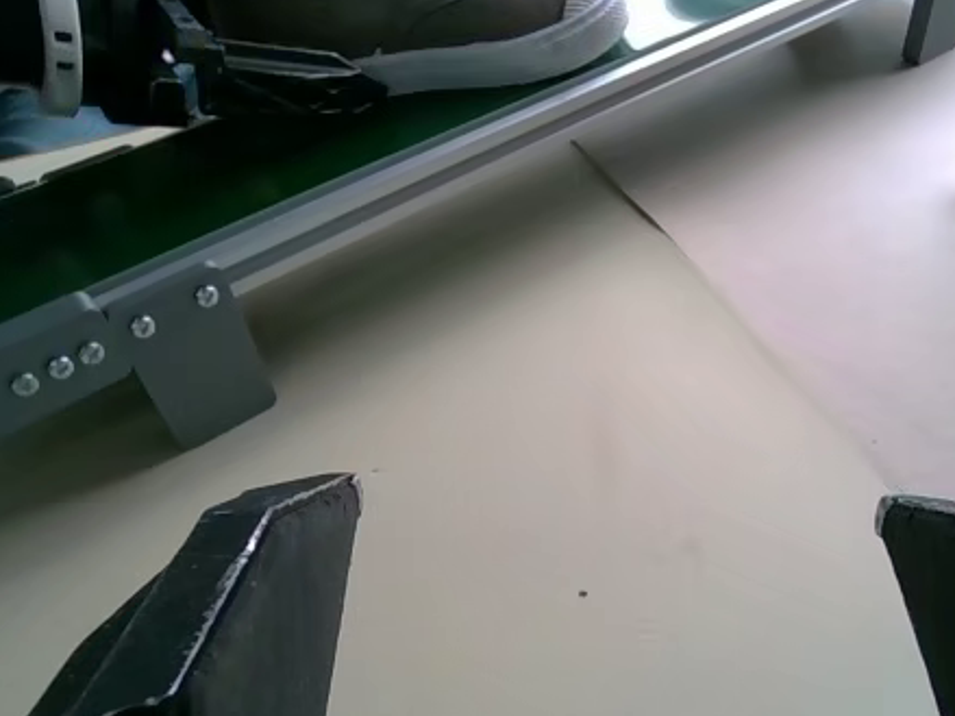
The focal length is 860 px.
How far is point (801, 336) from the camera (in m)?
0.348
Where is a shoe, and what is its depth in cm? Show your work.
Pixel: (427, 16)
Edge pixels: (214, 19), (625, 19)
Size in pixels = 625 - 214 = 411 px
Actual size ~ 14.3 cm
Depth = focal length * actual size / size in pixels = 860 * 14.3 / 411 = 29.9 cm
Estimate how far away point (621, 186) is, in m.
0.423
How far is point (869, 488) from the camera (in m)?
0.293
